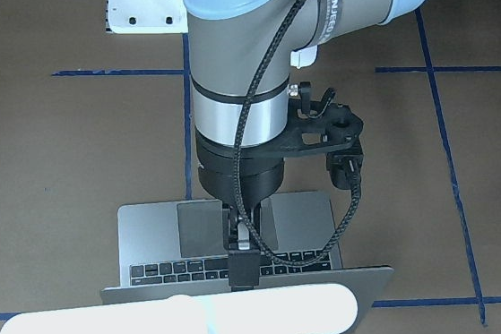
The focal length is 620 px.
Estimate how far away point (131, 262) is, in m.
0.85
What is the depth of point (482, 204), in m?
0.92
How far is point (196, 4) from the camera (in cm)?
40.6
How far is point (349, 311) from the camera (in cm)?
48.6
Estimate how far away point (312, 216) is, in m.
0.89
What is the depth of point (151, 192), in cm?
90.8
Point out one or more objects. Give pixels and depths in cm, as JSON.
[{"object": "grey laptop", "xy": [172, 249], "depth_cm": 86.1}]
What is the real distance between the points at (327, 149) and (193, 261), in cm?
39.6
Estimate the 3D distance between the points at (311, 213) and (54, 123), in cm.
41.6
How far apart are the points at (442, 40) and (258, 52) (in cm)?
75.1
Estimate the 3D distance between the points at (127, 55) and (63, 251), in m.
0.35
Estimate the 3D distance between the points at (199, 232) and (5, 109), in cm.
36.9
